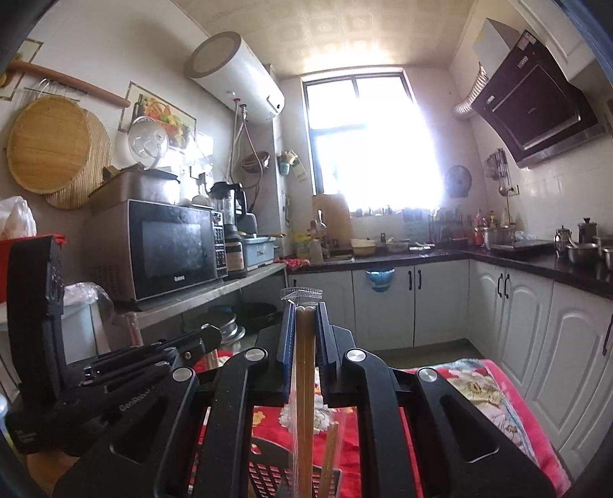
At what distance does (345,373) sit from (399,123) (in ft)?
7.922

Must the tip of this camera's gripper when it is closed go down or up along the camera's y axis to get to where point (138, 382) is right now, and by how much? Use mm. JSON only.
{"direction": "down", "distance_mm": 25}

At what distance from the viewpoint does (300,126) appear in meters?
2.079

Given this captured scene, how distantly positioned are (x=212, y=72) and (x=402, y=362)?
7.096 ft

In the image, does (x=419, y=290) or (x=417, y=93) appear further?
(x=417, y=93)

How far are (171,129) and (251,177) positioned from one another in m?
0.805

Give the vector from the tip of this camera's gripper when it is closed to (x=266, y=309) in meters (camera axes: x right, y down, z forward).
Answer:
(-0.232, 0.319, 1.277)

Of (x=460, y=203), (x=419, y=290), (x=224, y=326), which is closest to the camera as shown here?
(x=224, y=326)

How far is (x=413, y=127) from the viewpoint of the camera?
186.2 centimetres

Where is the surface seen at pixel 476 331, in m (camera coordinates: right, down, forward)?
(1.126, 0.519, 1.173)

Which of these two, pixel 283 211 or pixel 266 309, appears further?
pixel 283 211

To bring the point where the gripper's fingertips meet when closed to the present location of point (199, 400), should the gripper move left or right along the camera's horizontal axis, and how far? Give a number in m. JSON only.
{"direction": "left", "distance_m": 0.035}

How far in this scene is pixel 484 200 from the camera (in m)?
1.637

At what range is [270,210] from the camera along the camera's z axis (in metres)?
1.838

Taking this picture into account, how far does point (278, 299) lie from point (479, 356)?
1.418m

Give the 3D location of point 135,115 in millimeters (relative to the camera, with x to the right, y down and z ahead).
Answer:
(-796, -642, 746)

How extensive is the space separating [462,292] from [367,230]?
960 mm

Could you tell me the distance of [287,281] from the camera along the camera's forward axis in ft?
5.044

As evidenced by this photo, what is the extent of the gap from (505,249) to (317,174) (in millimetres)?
1709

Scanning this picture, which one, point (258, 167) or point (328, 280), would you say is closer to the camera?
point (328, 280)

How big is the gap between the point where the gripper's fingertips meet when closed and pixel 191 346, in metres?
0.082

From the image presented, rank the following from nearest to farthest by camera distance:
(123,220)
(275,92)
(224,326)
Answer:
(123,220) < (224,326) < (275,92)

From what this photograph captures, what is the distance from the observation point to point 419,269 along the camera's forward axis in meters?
1.371

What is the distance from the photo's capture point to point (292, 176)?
207.3 centimetres

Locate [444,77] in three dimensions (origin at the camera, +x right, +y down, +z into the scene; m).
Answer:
(1.518, -1.889, 1.670)

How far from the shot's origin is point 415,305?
4.557 feet

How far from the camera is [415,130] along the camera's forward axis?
1858mm
